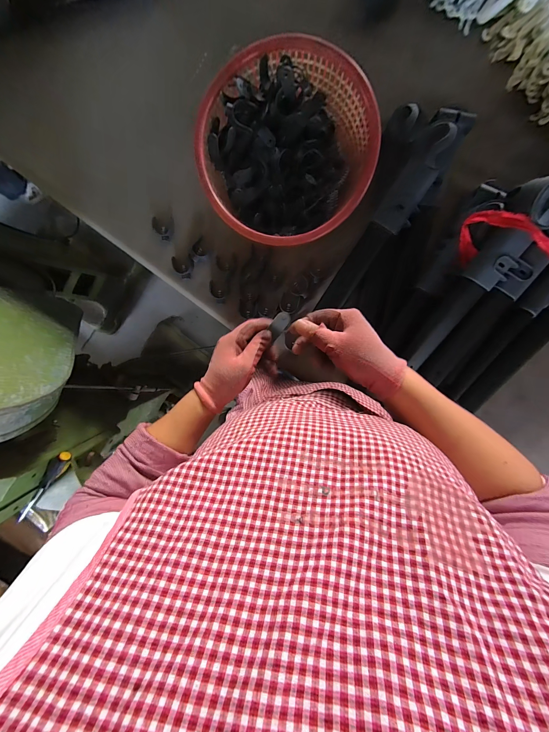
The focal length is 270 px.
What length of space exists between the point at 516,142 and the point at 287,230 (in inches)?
17.80

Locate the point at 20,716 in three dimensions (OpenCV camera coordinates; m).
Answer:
(-0.110, 0.152, 0.115)

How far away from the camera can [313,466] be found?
20.1cm

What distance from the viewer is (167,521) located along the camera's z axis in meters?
0.18

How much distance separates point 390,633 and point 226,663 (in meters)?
0.08

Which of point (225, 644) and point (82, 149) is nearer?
point (225, 644)

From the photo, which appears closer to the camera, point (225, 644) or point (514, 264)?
point (225, 644)

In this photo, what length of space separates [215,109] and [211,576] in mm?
636

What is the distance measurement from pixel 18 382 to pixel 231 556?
49.8 cm

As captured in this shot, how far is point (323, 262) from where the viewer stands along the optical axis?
542 mm

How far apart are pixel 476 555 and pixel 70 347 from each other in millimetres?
761

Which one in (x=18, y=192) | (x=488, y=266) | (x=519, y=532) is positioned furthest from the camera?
(x=18, y=192)

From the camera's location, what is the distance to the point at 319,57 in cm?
43.1

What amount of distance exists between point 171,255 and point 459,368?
0.62 meters

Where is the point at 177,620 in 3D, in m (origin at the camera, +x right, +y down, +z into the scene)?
(-0.051, 0.134, 0.140)

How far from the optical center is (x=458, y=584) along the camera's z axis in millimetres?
149

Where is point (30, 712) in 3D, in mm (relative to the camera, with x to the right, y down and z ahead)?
(-107, 151, 116)

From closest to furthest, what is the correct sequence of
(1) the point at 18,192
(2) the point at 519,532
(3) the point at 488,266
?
(2) the point at 519,532, (3) the point at 488,266, (1) the point at 18,192

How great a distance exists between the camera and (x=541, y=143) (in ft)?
1.60

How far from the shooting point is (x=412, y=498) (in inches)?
7.09

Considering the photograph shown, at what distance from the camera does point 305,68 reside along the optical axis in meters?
0.44

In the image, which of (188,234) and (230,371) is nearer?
(230,371)

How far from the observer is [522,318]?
49.3cm
